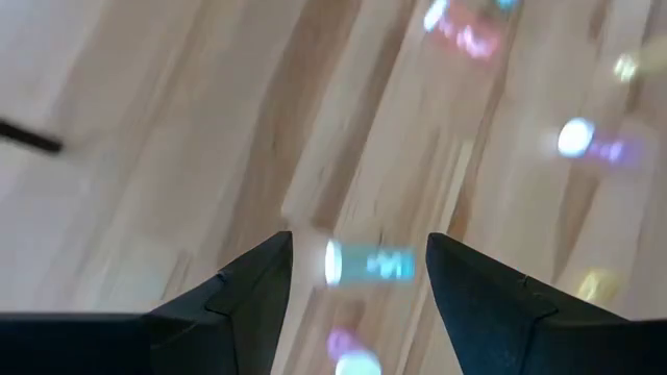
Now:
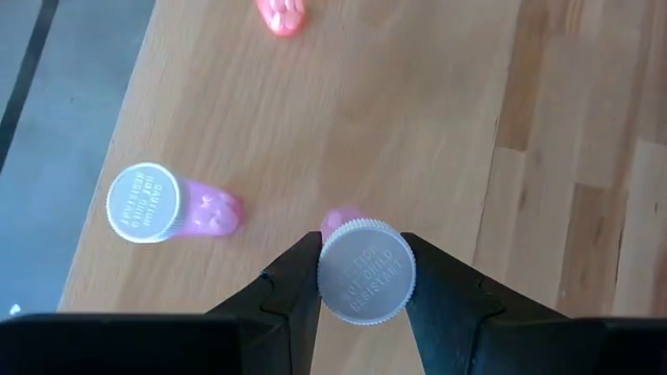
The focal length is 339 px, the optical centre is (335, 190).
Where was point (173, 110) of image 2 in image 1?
out of view
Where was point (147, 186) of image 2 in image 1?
out of view
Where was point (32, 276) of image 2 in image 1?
out of view
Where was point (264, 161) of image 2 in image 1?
out of view
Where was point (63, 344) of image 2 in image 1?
on the gripper
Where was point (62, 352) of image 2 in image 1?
on the gripper
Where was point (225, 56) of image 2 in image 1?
out of view
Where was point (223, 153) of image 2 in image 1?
out of view
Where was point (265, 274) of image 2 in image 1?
on the gripper
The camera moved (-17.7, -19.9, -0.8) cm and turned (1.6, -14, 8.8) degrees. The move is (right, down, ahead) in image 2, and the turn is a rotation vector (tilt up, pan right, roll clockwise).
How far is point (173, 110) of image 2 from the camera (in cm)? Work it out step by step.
Same point in image 1: out of view, so can't triangulate
Estimated depth ≈ 17.9 cm
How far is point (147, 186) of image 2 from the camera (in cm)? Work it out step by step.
Same point in image 1: out of view, so can't triangulate
Estimated depth ≈ 10.9 cm
